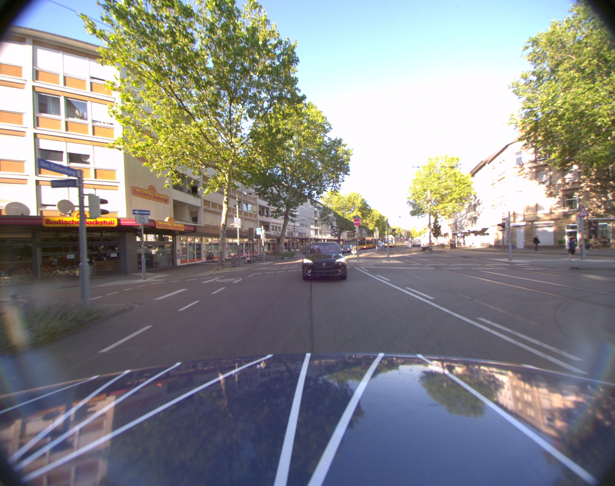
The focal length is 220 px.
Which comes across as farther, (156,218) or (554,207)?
(554,207)

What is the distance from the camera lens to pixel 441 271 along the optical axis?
1186 cm

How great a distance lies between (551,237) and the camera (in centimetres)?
2757

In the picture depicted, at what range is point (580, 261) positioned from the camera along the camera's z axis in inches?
539

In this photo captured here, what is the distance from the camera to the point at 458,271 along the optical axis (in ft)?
38.1

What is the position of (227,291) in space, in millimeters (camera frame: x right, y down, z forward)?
(-3096, 1747, 8209)

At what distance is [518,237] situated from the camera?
99.3 ft

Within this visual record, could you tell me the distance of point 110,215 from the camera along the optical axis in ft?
47.0

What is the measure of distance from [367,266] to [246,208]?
25.6 meters

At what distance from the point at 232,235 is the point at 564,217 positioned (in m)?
40.9

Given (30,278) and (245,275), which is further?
(30,278)

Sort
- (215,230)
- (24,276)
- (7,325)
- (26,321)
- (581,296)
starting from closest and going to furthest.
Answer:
1. (26,321)
2. (7,325)
3. (581,296)
4. (24,276)
5. (215,230)

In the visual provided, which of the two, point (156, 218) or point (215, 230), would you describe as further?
point (215, 230)

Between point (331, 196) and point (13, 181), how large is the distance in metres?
56.6

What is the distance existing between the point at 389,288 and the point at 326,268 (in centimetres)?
256

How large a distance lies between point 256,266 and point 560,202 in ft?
123

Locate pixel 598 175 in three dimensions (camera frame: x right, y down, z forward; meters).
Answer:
(34.33, -8.29, 25.56)

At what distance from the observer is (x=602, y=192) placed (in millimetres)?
25493

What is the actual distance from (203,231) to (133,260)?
5.81 meters

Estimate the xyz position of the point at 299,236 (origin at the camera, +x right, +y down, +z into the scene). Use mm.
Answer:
(-2082, -1953, 48890)

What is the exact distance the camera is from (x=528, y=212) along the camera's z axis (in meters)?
28.9

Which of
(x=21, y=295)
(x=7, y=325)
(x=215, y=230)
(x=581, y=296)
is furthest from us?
(x=215, y=230)

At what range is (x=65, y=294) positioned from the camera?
9374 millimetres
